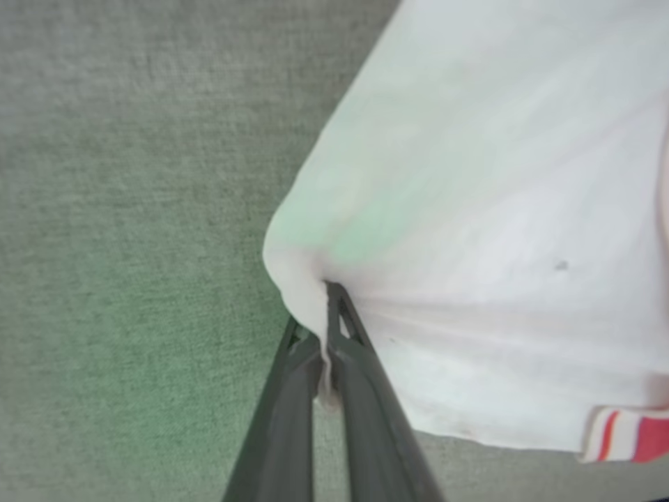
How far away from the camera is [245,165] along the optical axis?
0.076m

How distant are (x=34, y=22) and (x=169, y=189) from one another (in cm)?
4.1

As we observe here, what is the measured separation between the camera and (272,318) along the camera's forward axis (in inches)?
3.59

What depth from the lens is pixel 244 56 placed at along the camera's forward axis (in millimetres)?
67

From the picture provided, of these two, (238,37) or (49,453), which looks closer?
(238,37)

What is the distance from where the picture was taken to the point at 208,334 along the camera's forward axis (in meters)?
0.087

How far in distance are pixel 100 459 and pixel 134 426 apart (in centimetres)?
1.7

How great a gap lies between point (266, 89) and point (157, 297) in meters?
0.055

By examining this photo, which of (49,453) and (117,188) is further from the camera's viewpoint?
(49,453)

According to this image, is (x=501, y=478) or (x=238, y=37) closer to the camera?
(x=238, y=37)

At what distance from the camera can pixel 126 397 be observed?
0.091m

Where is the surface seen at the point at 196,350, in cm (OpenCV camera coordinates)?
(-3.6, 2.6, 8.8)

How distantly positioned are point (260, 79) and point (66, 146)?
0.043m

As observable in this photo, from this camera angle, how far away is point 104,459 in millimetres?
96

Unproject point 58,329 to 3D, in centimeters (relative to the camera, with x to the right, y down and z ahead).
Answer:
(-6.9, 2.0, 8.2)

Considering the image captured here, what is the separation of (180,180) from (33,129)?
0.104 feet

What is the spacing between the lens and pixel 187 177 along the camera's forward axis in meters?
0.073

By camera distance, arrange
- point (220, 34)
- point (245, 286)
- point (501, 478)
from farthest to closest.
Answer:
point (501, 478) > point (245, 286) > point (220, 34)

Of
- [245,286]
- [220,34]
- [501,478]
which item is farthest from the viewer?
[501,478]

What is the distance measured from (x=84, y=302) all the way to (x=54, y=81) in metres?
0.049

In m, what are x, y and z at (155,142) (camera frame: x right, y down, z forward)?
(-0.037, -0.023, 0.070)

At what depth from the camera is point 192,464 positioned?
0.101 m

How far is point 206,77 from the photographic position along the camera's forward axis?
67 millimetres
